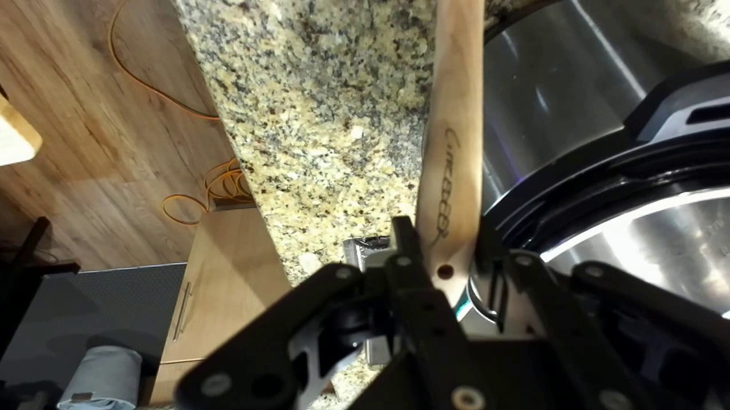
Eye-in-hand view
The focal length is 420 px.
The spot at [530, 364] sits 88 millimetres from the camera.
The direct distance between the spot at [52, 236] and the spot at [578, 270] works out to 2347 millimetres.
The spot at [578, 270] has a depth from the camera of 122 millimetres.
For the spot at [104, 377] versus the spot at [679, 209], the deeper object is the spot at [104, 377].
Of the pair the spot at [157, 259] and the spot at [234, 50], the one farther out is the spot at [157, 259].
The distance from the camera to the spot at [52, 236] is 1918 millimetres.
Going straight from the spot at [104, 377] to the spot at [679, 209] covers 3231 millimetres.
